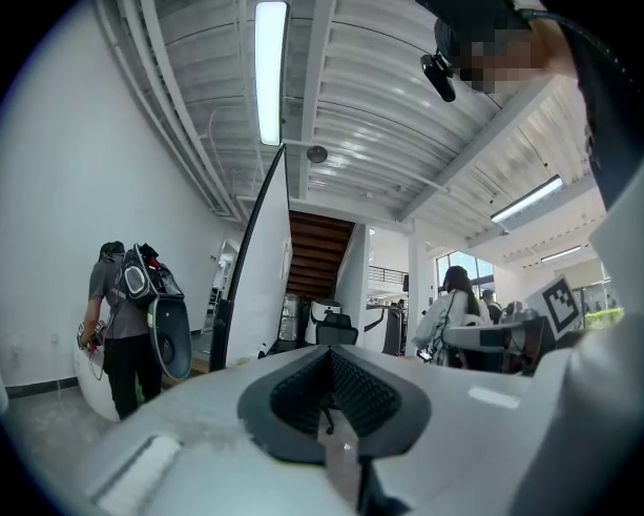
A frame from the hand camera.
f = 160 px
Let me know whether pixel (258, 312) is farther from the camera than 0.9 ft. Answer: Yes.
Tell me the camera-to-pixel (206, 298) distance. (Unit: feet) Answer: Approximately 9.6 ft.
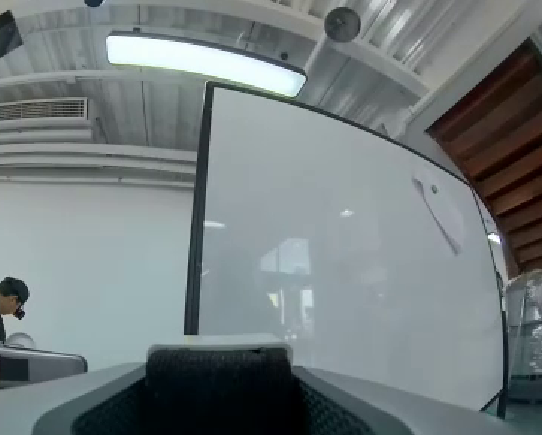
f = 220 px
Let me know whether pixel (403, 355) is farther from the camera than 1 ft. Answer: Yes.
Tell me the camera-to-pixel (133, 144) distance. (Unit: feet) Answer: Approximately 7.1 ft.
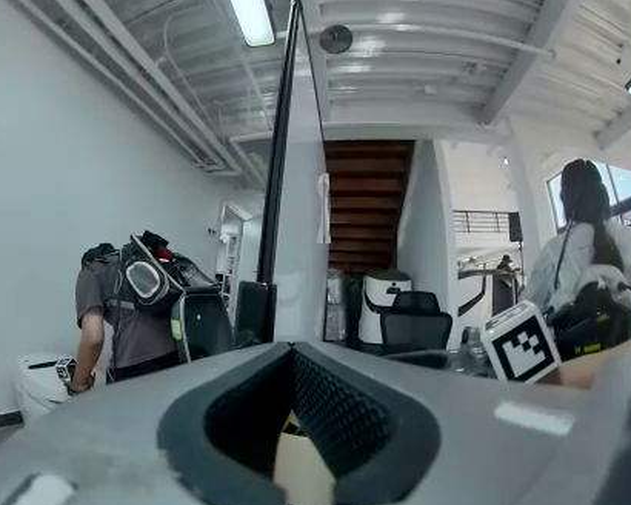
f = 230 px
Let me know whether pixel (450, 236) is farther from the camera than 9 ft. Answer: No.
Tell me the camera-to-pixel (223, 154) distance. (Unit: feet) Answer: Approximately 8.5 ft.
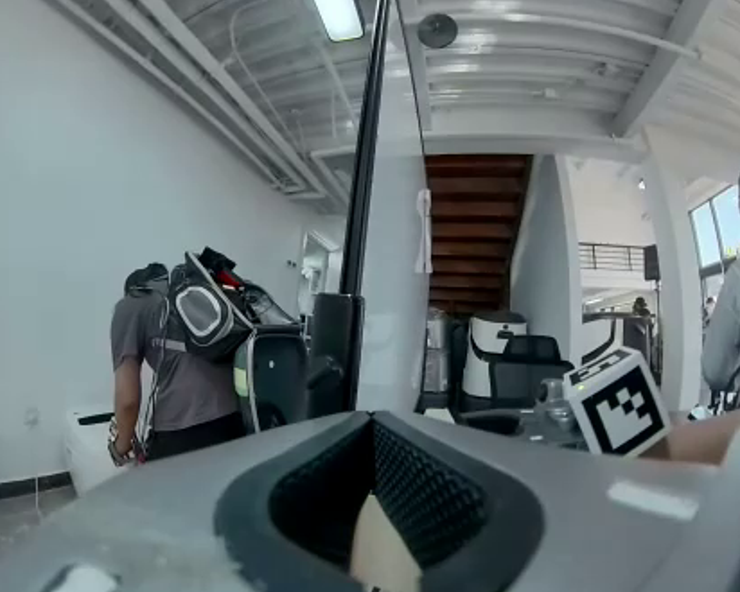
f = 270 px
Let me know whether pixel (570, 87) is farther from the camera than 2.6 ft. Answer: Yes.
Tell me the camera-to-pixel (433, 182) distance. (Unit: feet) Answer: Approximately 8.5 ft.
